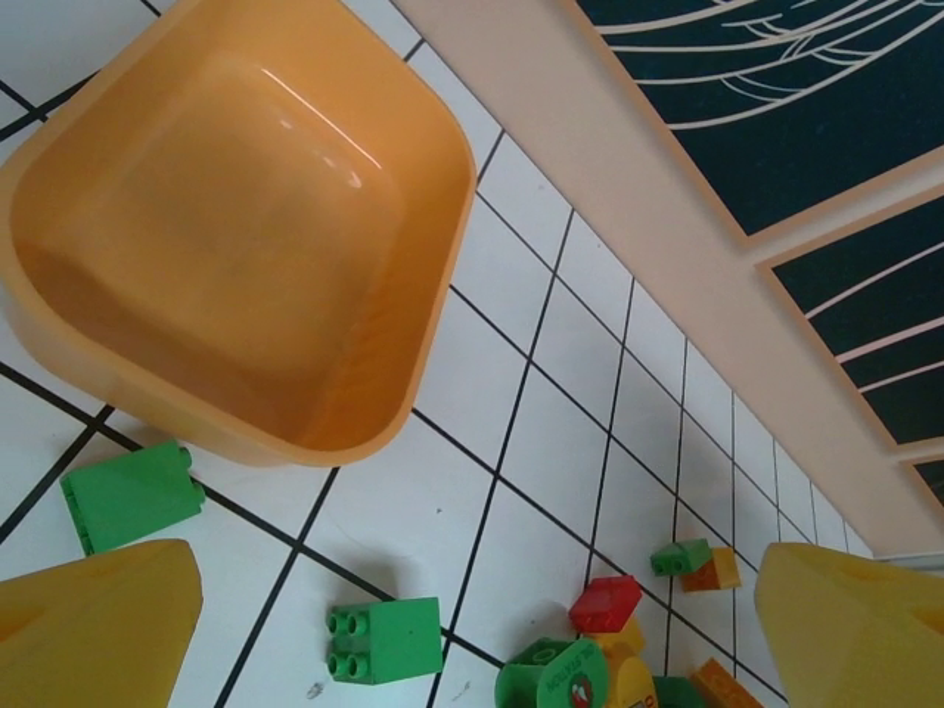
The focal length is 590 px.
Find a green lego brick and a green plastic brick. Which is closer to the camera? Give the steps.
Green lego brick: at (385, 642), depth ≈ 24.7 cm
Green plastic brick: at (680, 559), depth ≈ 44.4 cm
Compare the depths: 24.7 < 44.4
Answer: green lego brick
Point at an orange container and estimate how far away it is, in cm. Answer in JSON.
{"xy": [233, 220], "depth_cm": 29.7}
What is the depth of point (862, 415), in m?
0.65
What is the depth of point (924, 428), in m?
0.64
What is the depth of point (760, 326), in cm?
59.9
